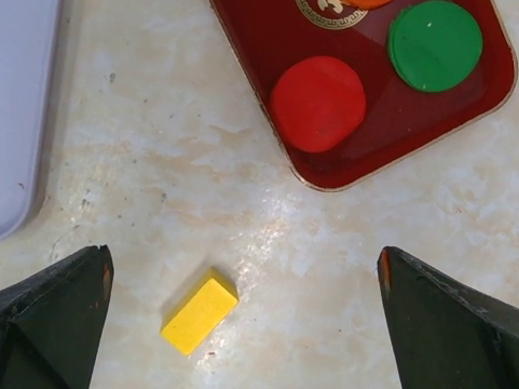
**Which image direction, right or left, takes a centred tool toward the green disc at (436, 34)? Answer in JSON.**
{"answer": "right"}

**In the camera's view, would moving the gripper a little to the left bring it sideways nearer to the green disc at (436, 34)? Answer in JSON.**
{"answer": "no"}

